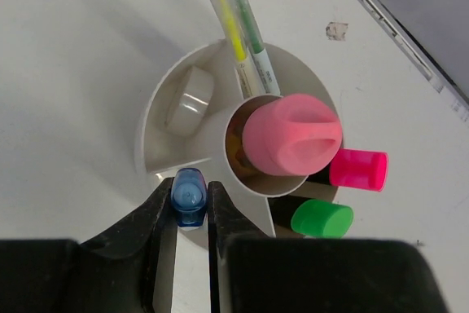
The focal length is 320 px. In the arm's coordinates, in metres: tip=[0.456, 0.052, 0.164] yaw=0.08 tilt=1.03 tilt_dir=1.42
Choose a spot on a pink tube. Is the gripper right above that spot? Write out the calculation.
Pink tube: pixel (291, 134)
Going straight down, the gripper lands at: (144, 185)
Offset right in the image ≈ 0.042 m
Offset up in the image ≈ 0.025 m
Image right, in the arm's axes = (cos(yaw), sin(yaw)) = (cos(0.08), sin(0.08)) = (0.997, 0.080)
Image up, in the arm's axes = (-sin(yaw), cos(yaw)) = (-0.080, 0.997)
Move = offset right × image right + offset up × image up = 0.042 × (0.997, 0.080) + 0.025 × (-0.080, 0.997) = (0.040, 0.028) m
New position = tip + move = (0.456, 0.052) + (0.040, 0.028) = (0.496, 0.080) m
Length of the move = √(0.040² + 0.028²) = 0.049 m
Lined up (within 0.02 m)? 0.049 ≥ 0.02, so no
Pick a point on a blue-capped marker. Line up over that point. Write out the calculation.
Blue-capped marker: pixel (189, 194)
Going straight down, the gripper lands at: (144, 185)
Offset right in the image ≈ -0.009 m, after correcting for the viewing angle (in raw pixels, the point is right of the landing spot)
Offset up in the image ≈ -0.002 m
Image right, in the arm's axes = (cos(yaw), sin(yaw)) = (cos(0.08), sin(0.08)) = (0.997, 0.080)
Image up, in the arm's axes = (-sin(yaw), cos(yaw)) = (-0.080, 0.997)
Move = offset right × image right + offset up × image up = -0.009 × (0.997, 0.080) + (-0.002) × (-0.080, 0.997) = (-0.009, -0.003) m
New position = tip + move = (0.456, 0.052) + (-0.009, -0.003) = (0.447, 0.049) m
Length of the move = √((-0.009)² + (-0.003)²) = 0.009 m
Lined up before moving (within 0.02 m)? 0.009 < 0.02, so yes
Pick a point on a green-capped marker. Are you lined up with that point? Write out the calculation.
Green-capped marker: pixel (322, 219)
Going straight down, the gripper lands at: (144, 185)
Offset right in the image ≈ 0.084 m
Offset up in the image ≈ -0.020 m
Image right, in the arm's axes = (cos(yaw), sin(yaw)) = (cos(0.08), sin(0.08)) = (0.997, 0.080)
Image up, in the arm's axes = (-sin(yaw), cos(yaw)) = (-0.080, 0.997)
Move = offset right × image right + offset up × image up = 0.084 × (0.997, 0.080) + (-0.020) × (-0.080, 0.997) = (0.085, -0.013) m
New position = tip + move = (0.456, 0.052) + (0.085, -0.013) = (0.541, 0.039) m
Length of the move = √(0.085² + (-0.013)²) = 0.086 m
Lined up (within 0.02 m)? 0.086 ≥ 0.02, so no
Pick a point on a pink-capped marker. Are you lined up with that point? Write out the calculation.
Pink-capped marker: pixel (358, 169)
Going straight down, the gripper lands at: (144, 185)
Offset right in the image ≈ 0.118 m
Offset up in the image ≈ 0.011 m
Image right, in the arm's axes = (cos(yaw), sin(yaw)) = (cos(0.08), sin(0.08)) = (0.997, 0.080)
Image up, in the arm's axes = (-sin(yaw), cos(yaw)) = (-0.080, 0.997)
Move = offset right × image right + offset up × image up = 0.118 × (0.997, 0.080) + 0.011 × (-0.080, 0.997) = (0.117, 0.020) m
New position = tip + move = (0.456, 0.052) + (0.117, 0.020) = (0.573, 0.072) m
Length of the move = √(0.117² + 0.020²) = 0.119 m
Lined up (within 0.02 m)? 0.119 ≥ 0.02, so no
